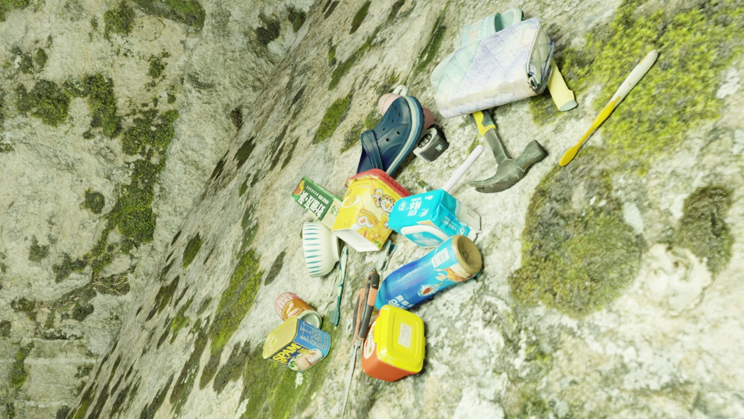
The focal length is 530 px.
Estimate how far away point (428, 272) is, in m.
0.783
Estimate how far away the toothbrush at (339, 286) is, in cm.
105.5
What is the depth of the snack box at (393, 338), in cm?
77.6
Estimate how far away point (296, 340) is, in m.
0.957
